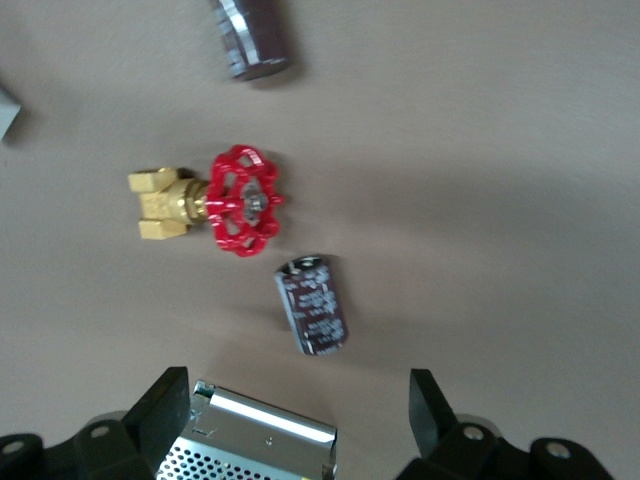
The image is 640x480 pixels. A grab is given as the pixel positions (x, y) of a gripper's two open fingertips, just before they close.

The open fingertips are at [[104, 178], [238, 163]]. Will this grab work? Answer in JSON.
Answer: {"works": false, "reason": "finger_hits_object"}

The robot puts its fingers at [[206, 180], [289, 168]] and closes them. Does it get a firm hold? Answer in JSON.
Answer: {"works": true}

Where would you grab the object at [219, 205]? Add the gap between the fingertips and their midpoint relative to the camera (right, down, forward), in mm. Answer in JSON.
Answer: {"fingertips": [[240, 129], [265, 261]], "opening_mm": 66, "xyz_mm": [-34, -22, 190]}

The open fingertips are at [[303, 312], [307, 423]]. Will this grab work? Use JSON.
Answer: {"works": false, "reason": "finger_hits_object"}

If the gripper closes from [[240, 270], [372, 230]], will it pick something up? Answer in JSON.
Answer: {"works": false, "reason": "slips"}

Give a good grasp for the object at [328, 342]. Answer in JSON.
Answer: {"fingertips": [[274, 307], [360, 289]]}

